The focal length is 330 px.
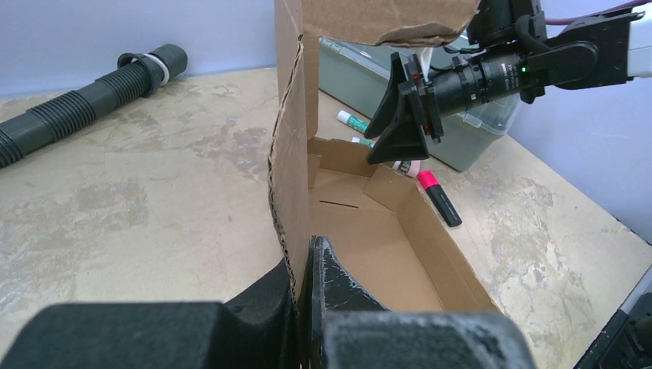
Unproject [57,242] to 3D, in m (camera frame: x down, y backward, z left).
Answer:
(0.060, -0.356, 0.299)

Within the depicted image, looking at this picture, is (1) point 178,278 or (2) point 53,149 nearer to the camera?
(1) point 178,278

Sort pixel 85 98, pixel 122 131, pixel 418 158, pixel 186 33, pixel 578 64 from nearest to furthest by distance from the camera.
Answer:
pixel 578 64 < pixel 418 158 < pixel 85 98 < pixel 122 131 < pixel 186 33

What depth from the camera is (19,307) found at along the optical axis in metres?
0.31

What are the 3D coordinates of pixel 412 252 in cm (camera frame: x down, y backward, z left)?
(8.5, -43.3, -10.7)

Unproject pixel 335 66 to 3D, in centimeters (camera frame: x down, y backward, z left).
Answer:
(-22.3, -60.8, -0.8)

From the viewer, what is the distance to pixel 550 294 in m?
0.46

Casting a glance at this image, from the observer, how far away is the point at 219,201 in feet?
1.45

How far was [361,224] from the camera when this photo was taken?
1.483ft

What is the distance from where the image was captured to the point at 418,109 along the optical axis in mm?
358

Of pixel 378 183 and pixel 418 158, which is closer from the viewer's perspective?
pixel 418 158

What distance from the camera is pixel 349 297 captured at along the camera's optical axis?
8.4cm

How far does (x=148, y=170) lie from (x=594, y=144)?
0.81 m

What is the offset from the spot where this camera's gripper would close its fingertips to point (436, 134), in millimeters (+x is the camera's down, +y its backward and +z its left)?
(-87, -241, -132)

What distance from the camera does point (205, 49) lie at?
633 mm

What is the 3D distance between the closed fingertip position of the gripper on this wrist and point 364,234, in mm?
299

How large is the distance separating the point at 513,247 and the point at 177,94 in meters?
0.61

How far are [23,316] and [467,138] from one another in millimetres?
601

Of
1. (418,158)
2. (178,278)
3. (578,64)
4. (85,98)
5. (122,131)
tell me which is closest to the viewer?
(578,64)

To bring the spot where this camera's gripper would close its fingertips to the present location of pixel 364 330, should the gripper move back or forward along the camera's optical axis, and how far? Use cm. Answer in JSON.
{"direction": "back", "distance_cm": 11.5}

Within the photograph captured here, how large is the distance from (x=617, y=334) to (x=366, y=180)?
1.299ft

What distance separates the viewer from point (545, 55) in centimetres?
30.6

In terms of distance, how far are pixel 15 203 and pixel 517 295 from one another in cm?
63.5

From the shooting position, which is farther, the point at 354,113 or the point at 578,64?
the point at 354,113

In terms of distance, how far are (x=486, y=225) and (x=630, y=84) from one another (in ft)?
1.26

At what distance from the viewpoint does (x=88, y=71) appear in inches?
21.42

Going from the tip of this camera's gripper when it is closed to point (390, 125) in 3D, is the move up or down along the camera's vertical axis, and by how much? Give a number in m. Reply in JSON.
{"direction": "up", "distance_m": 0.098}
